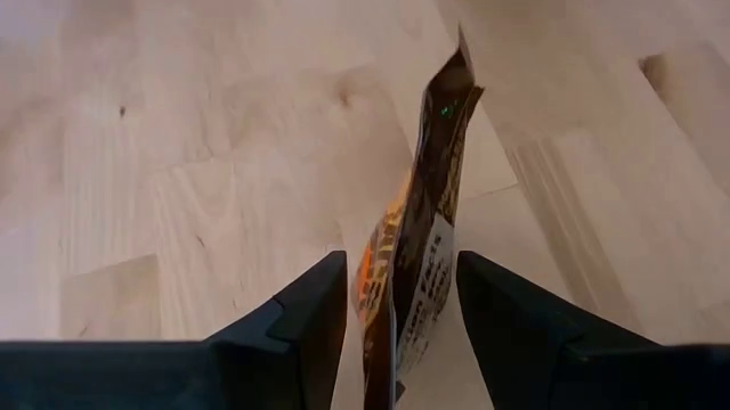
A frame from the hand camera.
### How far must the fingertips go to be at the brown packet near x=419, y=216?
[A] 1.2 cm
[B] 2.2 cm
[B]

